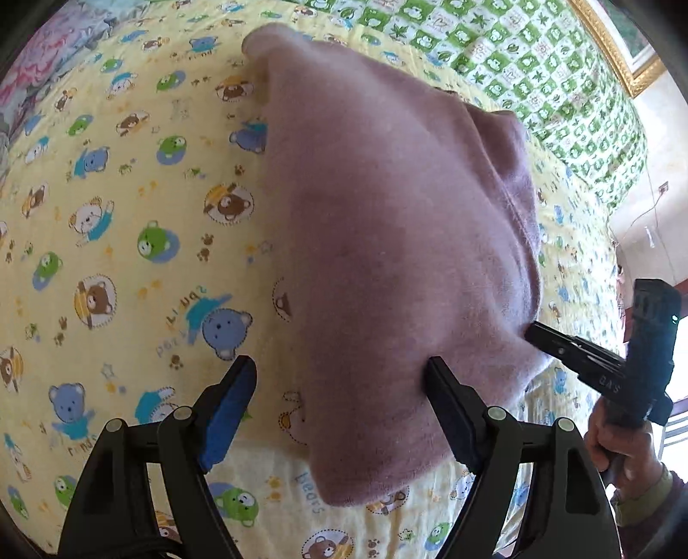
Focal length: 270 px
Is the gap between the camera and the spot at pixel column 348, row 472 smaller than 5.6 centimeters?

no

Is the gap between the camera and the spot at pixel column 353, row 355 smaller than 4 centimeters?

no

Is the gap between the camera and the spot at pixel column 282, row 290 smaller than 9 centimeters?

no

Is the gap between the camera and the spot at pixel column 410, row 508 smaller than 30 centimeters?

yes

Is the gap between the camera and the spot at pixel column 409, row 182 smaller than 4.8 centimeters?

no

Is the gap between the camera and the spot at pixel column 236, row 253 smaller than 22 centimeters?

yes

